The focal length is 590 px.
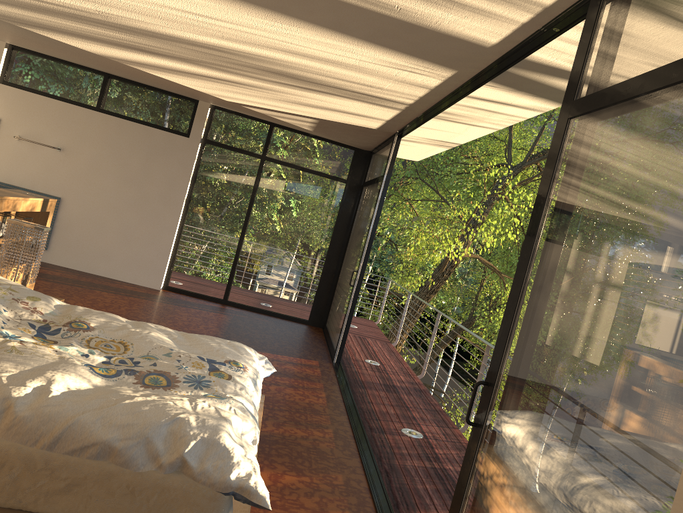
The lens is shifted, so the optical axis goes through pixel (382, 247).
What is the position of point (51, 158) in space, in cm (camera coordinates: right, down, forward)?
(-408, -110, 727)

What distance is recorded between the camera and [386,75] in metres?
3.76

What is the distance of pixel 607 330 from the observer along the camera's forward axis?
4.99 ft

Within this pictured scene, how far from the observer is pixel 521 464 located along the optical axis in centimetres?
177

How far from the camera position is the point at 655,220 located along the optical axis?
145cm

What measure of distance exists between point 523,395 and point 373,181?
5206mm

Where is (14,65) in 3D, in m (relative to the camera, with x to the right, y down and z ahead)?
(-4.51, -2.22, 7.22)

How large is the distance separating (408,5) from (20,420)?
83.8 inches

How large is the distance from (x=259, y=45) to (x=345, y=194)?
4.60 m

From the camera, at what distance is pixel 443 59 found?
3.26 meters

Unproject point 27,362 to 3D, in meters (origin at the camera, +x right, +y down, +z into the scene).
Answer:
(-1.30, 0.42, 2.16)

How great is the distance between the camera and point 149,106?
24.6 feet

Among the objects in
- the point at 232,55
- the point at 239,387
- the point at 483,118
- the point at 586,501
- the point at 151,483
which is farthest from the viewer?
the point at 483,118

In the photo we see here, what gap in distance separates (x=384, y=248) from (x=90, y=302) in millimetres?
47884

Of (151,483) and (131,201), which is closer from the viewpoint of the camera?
(151,483)

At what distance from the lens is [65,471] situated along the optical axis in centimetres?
187

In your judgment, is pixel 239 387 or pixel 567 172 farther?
pixel 239 387

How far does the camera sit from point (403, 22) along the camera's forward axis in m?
2.74

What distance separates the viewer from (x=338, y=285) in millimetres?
7580

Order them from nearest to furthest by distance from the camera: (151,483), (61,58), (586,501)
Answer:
(586,501)
(151,483)
(61,58)

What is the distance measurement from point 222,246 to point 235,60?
4.27 meters

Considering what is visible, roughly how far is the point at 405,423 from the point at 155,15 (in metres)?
3.40

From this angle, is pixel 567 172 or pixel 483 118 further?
pixel 483 118
